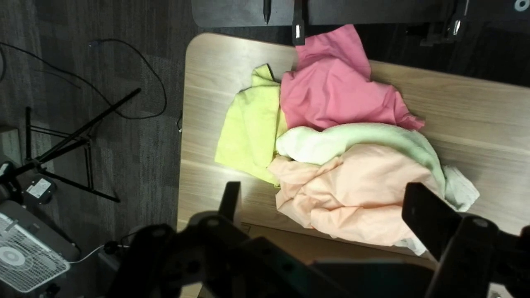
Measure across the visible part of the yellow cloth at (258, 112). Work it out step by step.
Physical size ≈ 22.7 cm
Endpoints: (246, 172), (268, 69)
Size in pixels = √((268 - 246)² + (172 - 69)²) = 105 px
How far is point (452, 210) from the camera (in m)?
0.127
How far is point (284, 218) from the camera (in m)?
0.710
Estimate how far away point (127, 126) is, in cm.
155.8
